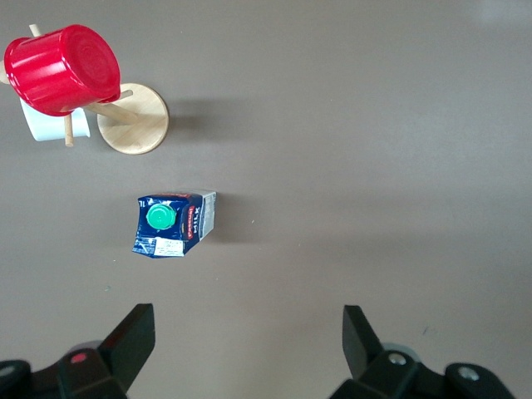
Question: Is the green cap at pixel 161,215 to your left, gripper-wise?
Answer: yes

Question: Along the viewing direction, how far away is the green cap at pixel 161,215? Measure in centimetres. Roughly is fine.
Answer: 40

